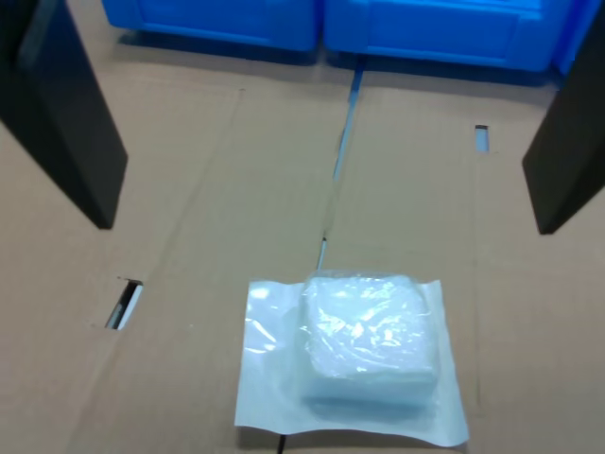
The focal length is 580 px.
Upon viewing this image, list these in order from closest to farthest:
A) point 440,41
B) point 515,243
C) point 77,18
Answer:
point 515,243 → point 440,41 → point 77,18

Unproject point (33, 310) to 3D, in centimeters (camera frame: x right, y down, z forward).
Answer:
(-11.9, 3.7, 25.8)

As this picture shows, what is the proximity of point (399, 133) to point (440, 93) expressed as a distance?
5.7 cm

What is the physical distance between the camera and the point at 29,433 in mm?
217

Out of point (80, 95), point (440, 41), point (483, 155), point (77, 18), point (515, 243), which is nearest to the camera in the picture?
point (80, 95)

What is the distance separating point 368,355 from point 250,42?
0.26m

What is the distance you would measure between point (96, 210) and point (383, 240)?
0.661 feet

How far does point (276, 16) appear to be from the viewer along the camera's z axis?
15.12 inches

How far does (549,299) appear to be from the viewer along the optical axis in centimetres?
26.8

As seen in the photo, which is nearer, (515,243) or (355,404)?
(355,404)

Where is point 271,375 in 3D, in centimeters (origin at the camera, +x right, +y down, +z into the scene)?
(-1.3, 6.0, 23.2)

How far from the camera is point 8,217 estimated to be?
300 millimetres

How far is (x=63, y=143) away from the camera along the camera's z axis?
94 millimetres

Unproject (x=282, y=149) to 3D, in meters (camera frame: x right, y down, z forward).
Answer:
(-0.014, -0.045, 0.346)

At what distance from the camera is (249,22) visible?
0.39m

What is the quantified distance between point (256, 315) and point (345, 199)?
9.3cm

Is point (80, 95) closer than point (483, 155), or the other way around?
point (80, 95)

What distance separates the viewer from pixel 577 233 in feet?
0.98

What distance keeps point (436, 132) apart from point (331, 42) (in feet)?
0.32

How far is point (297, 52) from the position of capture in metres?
0.43

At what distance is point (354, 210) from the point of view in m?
0.31

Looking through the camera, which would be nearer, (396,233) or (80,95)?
(80,95)

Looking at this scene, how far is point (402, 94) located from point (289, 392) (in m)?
0.24
